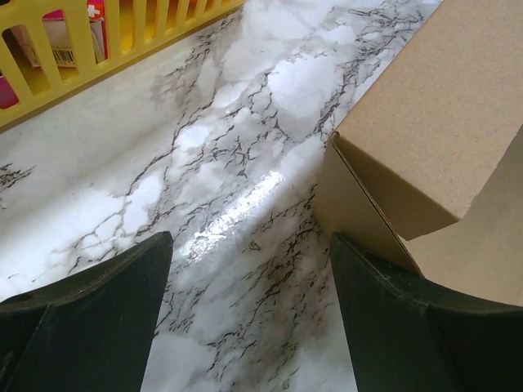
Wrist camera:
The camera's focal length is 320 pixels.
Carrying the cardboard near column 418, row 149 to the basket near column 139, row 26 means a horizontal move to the left in the frame.
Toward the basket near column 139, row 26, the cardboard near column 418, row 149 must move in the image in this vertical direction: up.
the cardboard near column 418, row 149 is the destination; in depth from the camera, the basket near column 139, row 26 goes closer
